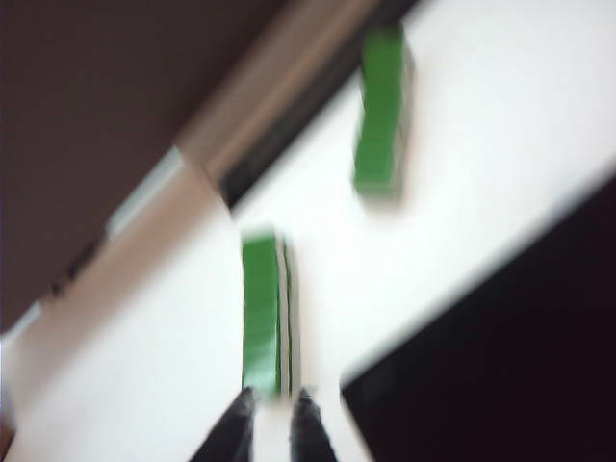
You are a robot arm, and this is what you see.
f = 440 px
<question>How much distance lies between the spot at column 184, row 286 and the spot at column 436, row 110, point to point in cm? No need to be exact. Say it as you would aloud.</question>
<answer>Thirty-eight centimetres</answer>
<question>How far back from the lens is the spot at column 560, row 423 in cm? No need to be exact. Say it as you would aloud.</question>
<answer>Thirty-four centimetres</answer>
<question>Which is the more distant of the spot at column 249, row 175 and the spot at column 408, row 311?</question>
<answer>The spot at column 249, row 175</answer>
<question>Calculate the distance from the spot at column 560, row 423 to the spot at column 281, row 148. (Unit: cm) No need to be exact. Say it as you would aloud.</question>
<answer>Forty-two centimetres</answer>
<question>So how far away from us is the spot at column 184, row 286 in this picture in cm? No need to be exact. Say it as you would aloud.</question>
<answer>Fifty-seven centimetres</answer>
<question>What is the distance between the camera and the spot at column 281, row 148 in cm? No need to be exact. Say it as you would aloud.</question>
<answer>Fifty-seven centimetres</answer>
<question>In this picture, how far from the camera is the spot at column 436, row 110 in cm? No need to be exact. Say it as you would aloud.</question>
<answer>Forty-nine centimetres</answer>
